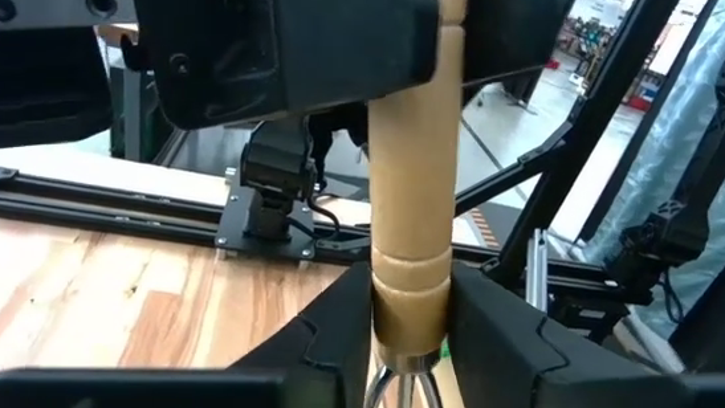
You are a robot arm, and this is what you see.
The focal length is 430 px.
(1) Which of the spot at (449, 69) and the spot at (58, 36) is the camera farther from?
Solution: the spot at (58, 36)
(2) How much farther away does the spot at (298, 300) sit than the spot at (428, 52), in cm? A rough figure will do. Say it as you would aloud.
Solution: forty-six centimetres
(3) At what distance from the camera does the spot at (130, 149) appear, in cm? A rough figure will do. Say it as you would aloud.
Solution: one hundred seventy-two centimetres
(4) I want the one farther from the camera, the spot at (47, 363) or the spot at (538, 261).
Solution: the spot at (538, 261)
